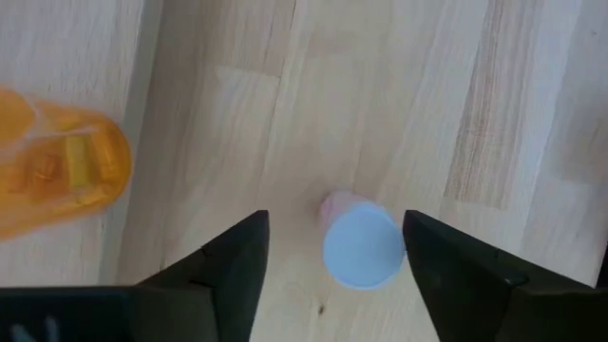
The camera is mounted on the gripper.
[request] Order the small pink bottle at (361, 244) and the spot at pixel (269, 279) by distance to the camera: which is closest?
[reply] The small pink bottle at (361, 244).
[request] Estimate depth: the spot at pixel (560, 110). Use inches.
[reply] 6.2 in.
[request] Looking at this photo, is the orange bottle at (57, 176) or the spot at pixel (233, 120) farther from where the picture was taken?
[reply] The spot at pixel (233, 120).
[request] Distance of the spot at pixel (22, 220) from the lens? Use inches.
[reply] 3.4 in.
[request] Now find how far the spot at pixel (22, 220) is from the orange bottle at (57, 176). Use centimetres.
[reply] 1.5 cm.
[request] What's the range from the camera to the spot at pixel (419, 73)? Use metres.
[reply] 0.155 m.
